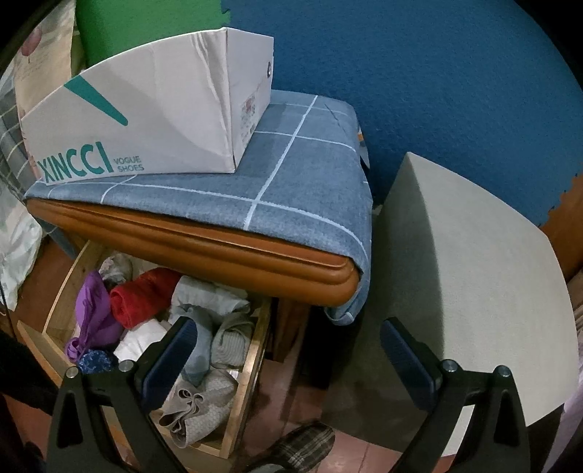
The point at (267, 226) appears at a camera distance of 12.3 centimetres.
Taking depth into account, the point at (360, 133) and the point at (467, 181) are 24.0 centimetres apart.
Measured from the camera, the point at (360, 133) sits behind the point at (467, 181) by 12.4 centimetres.
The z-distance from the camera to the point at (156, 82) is 9.5 centimetres.
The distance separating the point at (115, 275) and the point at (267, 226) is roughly 35.4 centimetres.
